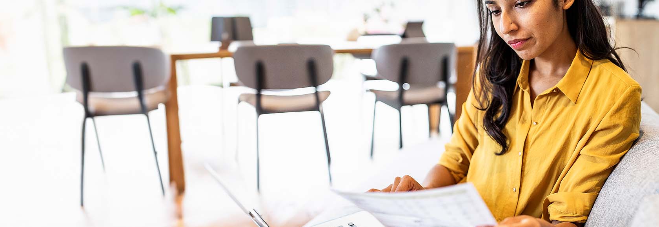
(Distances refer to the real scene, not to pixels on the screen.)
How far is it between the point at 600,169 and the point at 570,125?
0.09 m

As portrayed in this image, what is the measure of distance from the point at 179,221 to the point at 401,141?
143 cm

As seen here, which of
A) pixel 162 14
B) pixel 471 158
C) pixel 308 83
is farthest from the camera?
pixel 162 14

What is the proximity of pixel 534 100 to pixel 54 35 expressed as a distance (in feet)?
17.9

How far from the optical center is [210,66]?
20.4ft

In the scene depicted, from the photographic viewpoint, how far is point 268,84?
8.16 feet

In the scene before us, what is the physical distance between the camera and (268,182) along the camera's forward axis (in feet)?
8.79

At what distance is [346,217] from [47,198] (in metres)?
1.95

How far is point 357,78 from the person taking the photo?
6754mm

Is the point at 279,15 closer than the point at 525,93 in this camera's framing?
No

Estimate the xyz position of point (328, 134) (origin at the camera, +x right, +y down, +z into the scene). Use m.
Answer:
(-0.02, 0.15, 3.71)

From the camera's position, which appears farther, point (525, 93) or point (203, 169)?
point (203, 169)

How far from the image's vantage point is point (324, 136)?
8.78 ft

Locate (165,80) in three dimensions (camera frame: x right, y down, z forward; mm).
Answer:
(-769, -153, 2340)

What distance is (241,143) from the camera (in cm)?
347

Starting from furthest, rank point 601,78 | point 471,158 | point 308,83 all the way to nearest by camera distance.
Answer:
point 308,83, point 471,158, point 601,78

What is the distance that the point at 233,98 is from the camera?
17.5 ft

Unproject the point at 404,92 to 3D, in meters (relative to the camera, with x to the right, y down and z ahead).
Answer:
(0.41, -0.11, 2.86)

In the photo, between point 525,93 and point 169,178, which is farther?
point 169,178

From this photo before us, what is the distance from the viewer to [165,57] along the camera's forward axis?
7.60 ft

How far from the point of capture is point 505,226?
70cm

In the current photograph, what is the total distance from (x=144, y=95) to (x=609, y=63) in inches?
77.9

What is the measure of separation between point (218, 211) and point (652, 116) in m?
1.66
